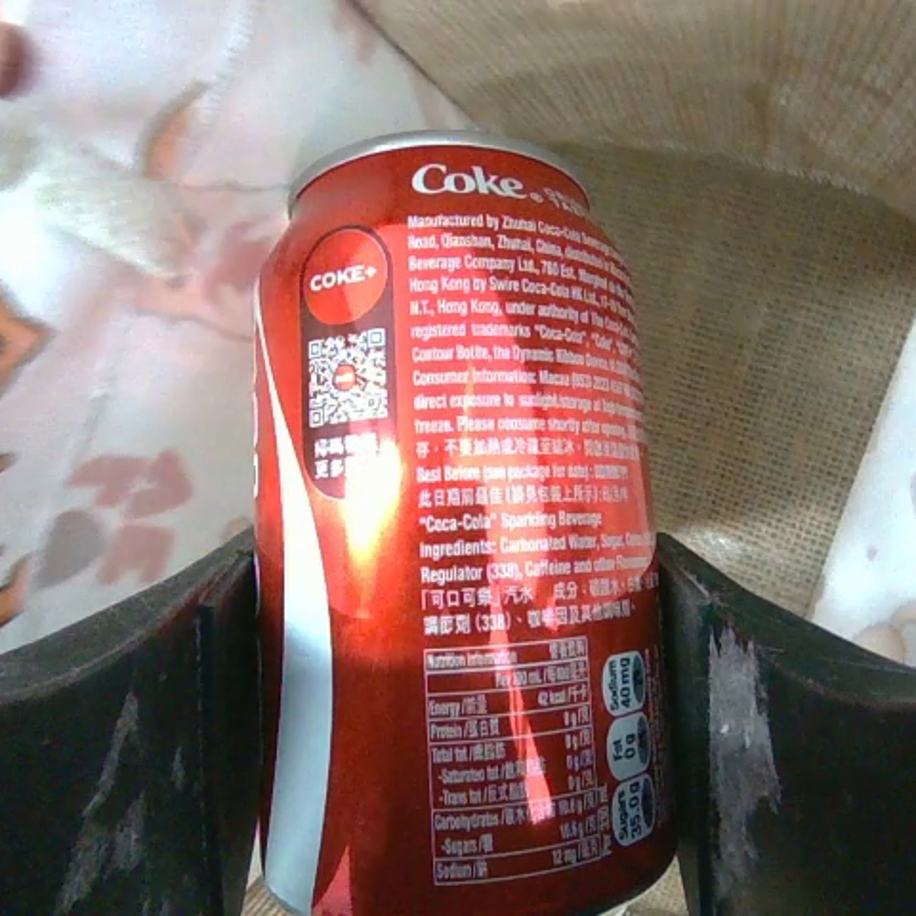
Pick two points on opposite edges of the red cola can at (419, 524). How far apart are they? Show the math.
True size ~ 5.7 cm
Endpoints: (256, 528), (651, 520)
Apparent size = sqrt((651 - 256)**2 + (528 - 520)**2) = 395 px
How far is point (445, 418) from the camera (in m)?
0.096
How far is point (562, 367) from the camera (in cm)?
10.4
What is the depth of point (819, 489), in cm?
20.2
